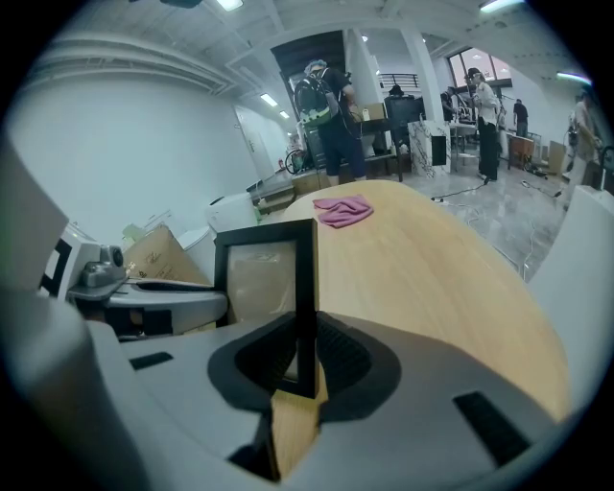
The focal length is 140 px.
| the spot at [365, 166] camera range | 1.24 metres. |
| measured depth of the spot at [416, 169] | 1.71 metres. |
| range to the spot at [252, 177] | 2.90 metres. |
